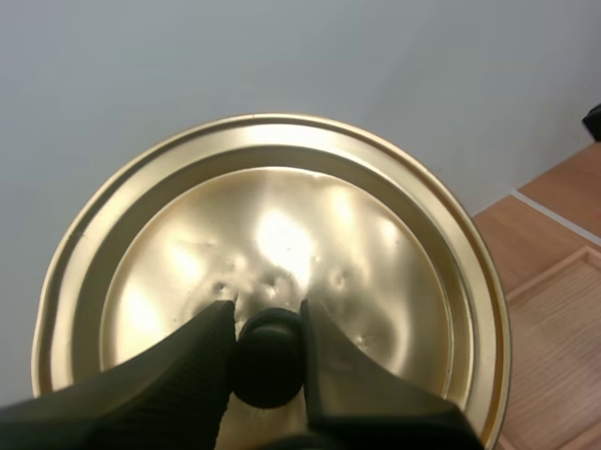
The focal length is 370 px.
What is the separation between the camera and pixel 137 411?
0.061m

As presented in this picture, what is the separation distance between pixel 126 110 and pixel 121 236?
0.206 meters

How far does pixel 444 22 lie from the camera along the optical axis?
38.5 cm

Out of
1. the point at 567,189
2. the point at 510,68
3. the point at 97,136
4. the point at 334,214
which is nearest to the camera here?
the point at 334,214

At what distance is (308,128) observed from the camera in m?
0.145

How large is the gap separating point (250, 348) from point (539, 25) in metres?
0.528

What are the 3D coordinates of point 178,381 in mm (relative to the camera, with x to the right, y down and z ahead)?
(-27, 33, 76)

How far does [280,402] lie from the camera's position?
108 millimetres

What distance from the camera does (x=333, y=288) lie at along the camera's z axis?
0.146m

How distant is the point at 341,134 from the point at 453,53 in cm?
34.6

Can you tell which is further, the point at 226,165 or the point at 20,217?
the point at 20,217

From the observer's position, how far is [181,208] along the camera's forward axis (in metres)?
0.150

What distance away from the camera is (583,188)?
22.56 inches

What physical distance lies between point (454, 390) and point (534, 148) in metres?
0.563

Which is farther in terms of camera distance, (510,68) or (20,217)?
(510,68)

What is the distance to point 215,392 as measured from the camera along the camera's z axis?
0.099 m

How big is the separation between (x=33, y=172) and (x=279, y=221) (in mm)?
271

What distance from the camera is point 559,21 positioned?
44.9 centimetres

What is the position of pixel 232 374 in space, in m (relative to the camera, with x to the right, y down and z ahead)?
(-0.023, 0.045, 0.110)

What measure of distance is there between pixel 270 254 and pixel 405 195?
0.190 feet

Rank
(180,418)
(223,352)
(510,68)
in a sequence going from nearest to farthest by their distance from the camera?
(180,418) → (223,352) → (510,68)

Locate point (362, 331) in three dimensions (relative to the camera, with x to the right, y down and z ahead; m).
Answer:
(0.022, 0.042, 0.143)

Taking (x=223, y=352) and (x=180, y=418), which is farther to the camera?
(x=223, y=352)
